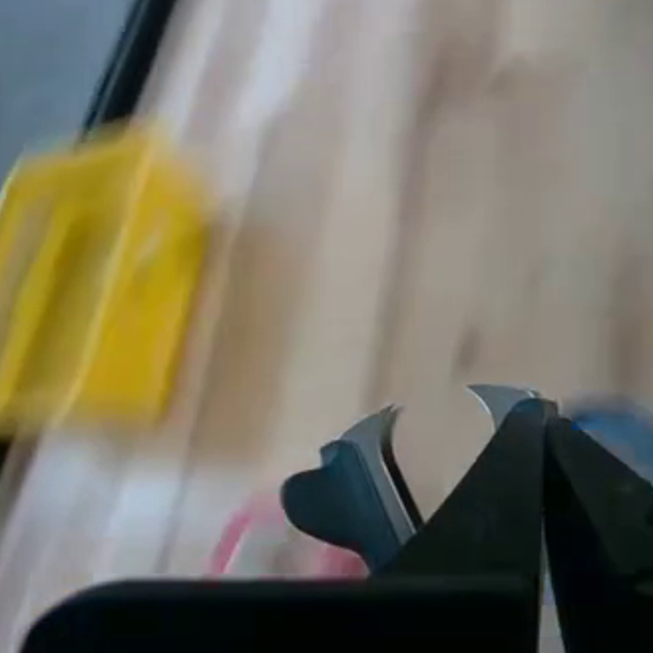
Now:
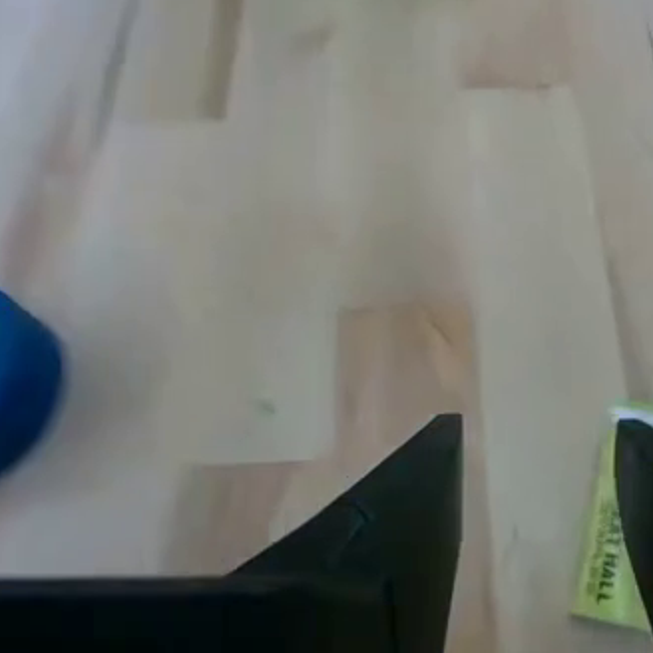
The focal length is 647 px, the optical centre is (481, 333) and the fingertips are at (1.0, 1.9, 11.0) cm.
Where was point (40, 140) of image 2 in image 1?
[612, 250]
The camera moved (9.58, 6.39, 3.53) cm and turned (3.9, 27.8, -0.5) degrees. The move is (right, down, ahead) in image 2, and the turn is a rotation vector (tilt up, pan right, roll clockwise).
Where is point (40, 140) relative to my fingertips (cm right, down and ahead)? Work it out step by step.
Match in image 1: (612, 250)
Lens distortion: small
Corrected for the turn = (612, 250) rotated by (-3.9, -27.8, 0.5) degrees = (292, 294)
Disparity in x = 292 - 40 = 252 px
Pixels from centre = 292 - 481 = -189 px
Depth = (focal length * move right - pixels from centre * move ahead) / disparity = (647 * 9.58 - (-189) * 3.53) / 252 = (6198.26 - (-667.17)) / 252 = 6865.43 / 252 = 27.2 cm
Right of the camera ≈ -18.8 cm
Down from the camera ≈ -8.3 cm
Offset = (right, down, depth) - fingertips = (-18.8, -8.3, 27.2) - (1.0, 1.9, 11.0) = (-19.8, -10.2, 16.2) cm
Would closing now pinch that exact spot? no
